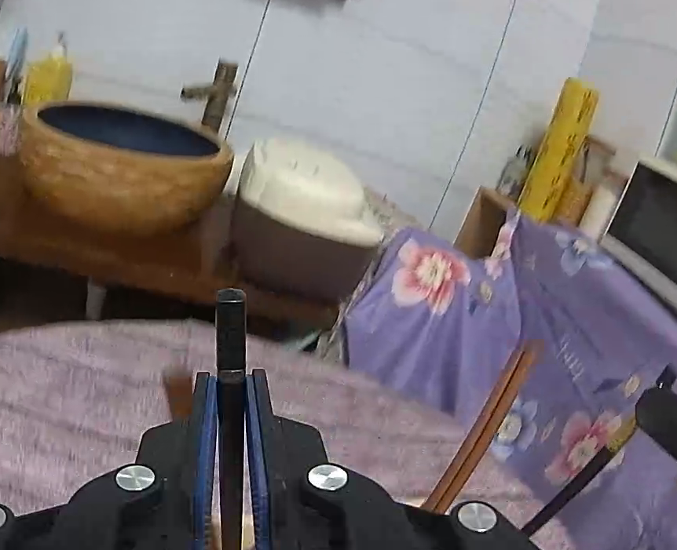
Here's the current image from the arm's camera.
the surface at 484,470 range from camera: 20.9 in
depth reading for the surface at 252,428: 3.7 in
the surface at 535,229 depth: 42.4 in
